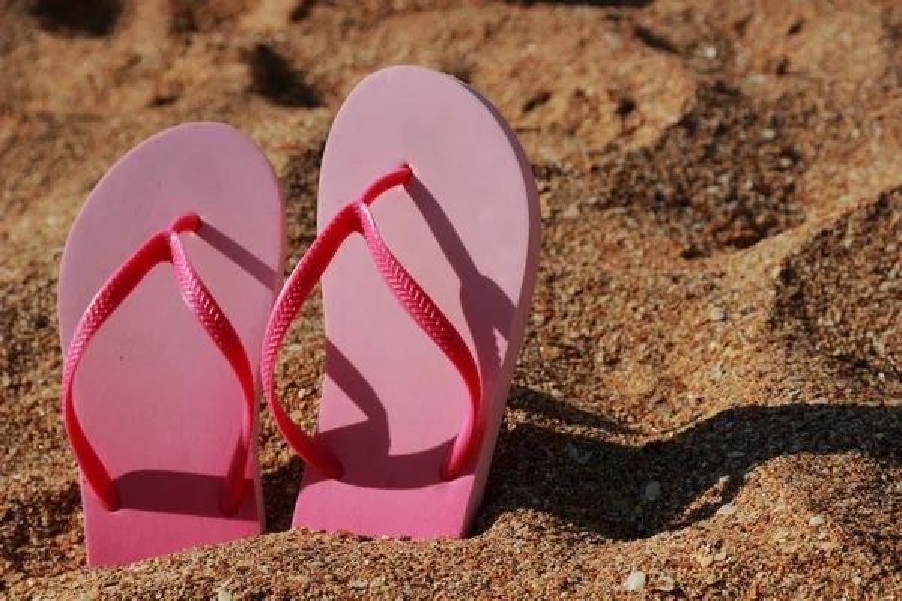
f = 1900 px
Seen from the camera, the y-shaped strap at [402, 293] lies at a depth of 77.6 centimeters.
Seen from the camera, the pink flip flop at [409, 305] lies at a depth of 77.6 centimeters.
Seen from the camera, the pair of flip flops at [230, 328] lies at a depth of 79.2 centimeters.
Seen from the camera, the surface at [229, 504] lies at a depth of 81.9 centimeters.
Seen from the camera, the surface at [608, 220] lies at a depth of 100.7 centimeters.
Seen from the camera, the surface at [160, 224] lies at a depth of 85.7 centimeters.
